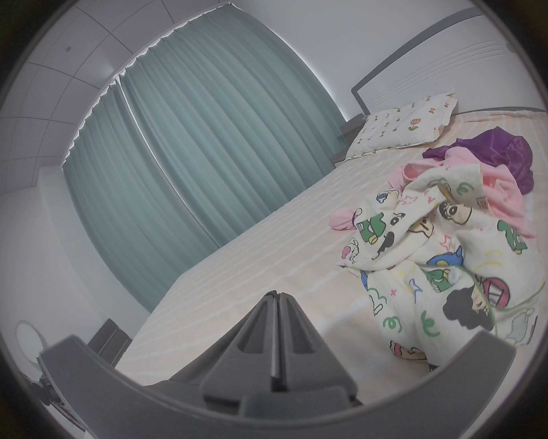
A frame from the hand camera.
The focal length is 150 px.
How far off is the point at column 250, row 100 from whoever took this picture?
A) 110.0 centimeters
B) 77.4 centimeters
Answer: A
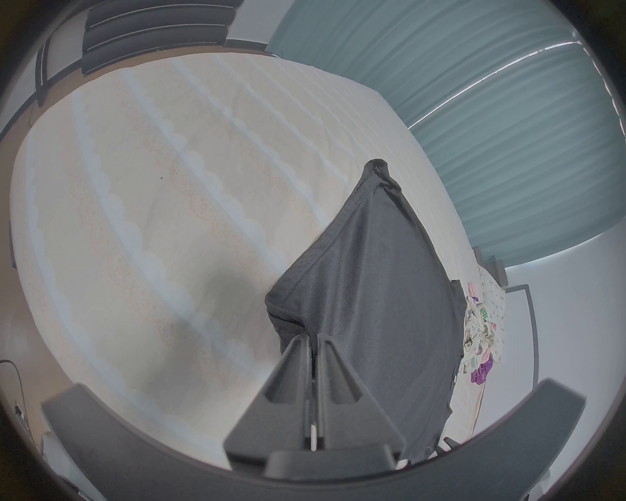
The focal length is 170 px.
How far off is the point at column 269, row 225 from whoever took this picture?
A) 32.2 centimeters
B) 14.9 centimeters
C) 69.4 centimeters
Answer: B
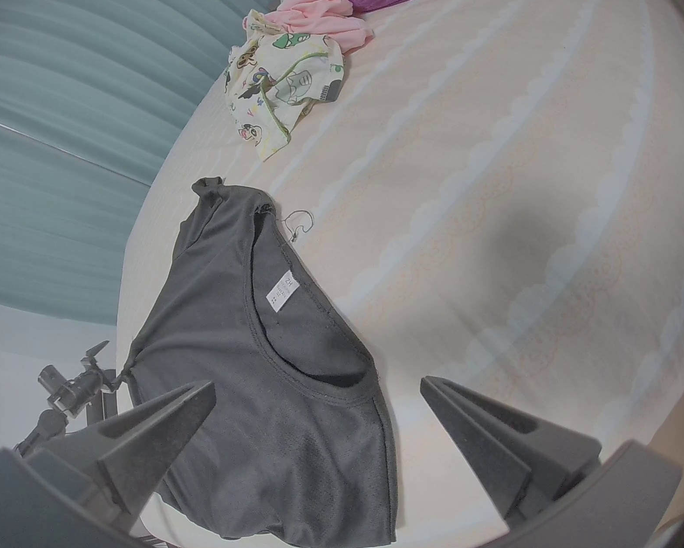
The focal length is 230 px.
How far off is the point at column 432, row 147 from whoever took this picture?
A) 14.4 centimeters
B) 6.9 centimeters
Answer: A
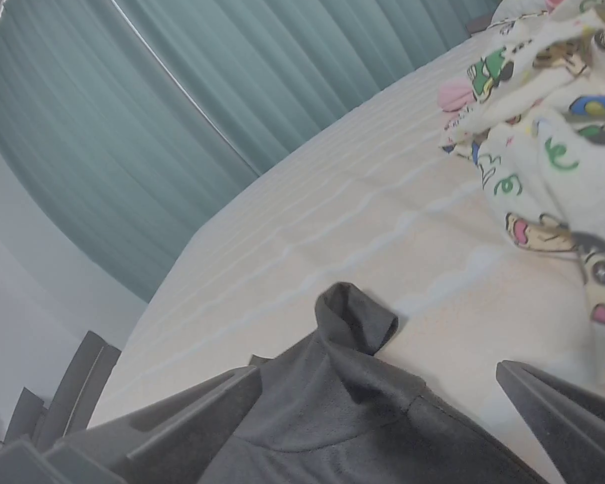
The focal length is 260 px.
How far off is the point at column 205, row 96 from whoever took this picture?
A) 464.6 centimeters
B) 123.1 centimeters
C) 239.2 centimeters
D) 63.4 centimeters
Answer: B
